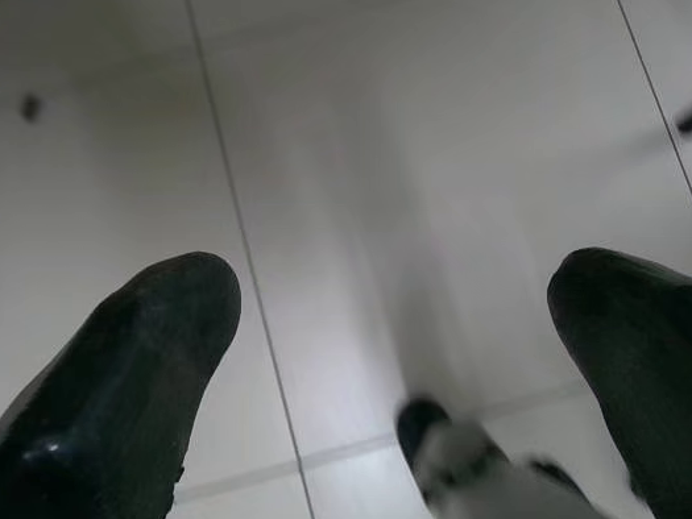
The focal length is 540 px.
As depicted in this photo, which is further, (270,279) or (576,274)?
(270,279)

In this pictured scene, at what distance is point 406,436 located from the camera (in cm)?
61.1

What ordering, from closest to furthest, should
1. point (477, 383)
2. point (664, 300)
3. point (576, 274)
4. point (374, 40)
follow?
point (664, 300), point (576, 274), point (477, 383), point (374, 40)

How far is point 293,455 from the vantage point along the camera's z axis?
2.115ft

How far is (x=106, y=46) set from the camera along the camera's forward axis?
2.778 feet

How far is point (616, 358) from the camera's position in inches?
3.29

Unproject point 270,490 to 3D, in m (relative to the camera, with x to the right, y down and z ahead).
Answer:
(-0.090, 0.276, 0.646)

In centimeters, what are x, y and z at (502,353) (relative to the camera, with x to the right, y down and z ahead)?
(18.8, 11.3, 64.3)

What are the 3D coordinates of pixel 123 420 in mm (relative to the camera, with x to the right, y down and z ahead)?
(-26, 19, 62)

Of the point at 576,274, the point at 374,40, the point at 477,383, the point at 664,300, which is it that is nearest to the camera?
the point at 664,300

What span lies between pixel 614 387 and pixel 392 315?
0.578 metres

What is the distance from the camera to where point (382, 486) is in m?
0.636

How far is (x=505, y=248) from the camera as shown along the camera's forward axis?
66.8 cm

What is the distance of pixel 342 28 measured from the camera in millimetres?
829

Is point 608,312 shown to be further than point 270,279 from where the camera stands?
No

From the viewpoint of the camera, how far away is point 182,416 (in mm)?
79

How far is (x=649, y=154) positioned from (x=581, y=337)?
71.4cm

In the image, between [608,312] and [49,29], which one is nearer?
[608,312]

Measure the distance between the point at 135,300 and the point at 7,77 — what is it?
1.005 m

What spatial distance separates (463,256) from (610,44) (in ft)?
1.262

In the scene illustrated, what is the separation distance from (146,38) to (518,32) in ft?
1.874

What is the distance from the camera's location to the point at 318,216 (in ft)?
2.281

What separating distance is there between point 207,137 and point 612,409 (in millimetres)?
741
